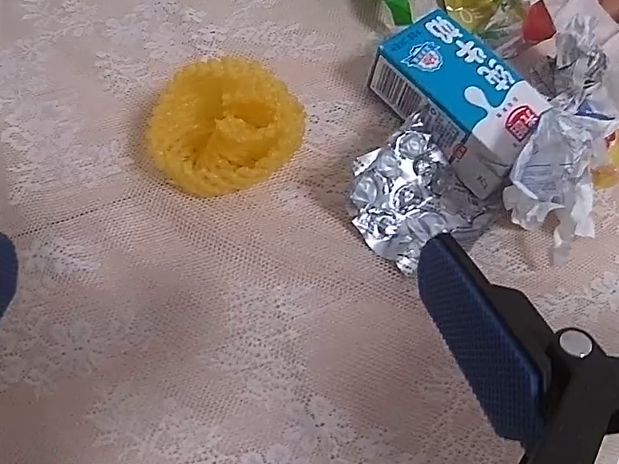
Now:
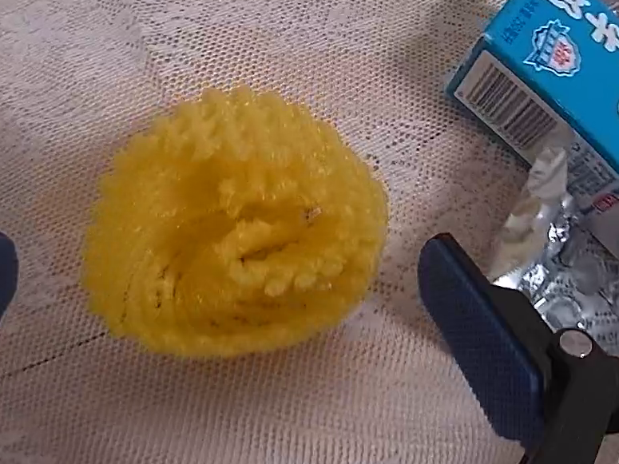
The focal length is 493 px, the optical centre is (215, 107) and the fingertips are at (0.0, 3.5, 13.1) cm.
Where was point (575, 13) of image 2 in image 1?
[448, 39]
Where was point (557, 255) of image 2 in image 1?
[428, 185]
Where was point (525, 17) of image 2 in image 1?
[409, 38]
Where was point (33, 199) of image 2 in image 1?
[117, 117]
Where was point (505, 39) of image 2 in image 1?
[391, 49]
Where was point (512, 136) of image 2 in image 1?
[401, 111]
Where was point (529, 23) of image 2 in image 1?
[411, 42]
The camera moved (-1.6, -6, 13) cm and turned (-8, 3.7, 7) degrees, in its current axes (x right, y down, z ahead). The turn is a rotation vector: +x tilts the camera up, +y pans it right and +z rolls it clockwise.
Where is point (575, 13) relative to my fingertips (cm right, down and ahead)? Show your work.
Same point in image 1: (448, 39)
Lens distortion: too large to triangulate
Depth ≈ 14.3 cm
Right of the camera ≈ 13.2 cm
Down from the camera ≈ -3.4 cm
Offset = (right, down, depth) - fingertips = (13.2, -3.4, 14.3) - (0.0, 3.5, 13.1) = (13.2, -6.9, 1.2) cm
Between the fingers? no
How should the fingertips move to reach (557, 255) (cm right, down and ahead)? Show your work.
Same point in image 1: (428, 185)
Lens distortion: too large to triangulate
Depth ≈ 14.2 cm
Right of the camera ≈ 12.5 cm
Down from the camera ≈ 5.4 cm
Offset = (right, down, depth) - fingertips = (12.5, 5.4, 14.2) - (0.0, 3.5, 13.1) = (12.5, 1.9, 1.1) cm
Between the fingers? no
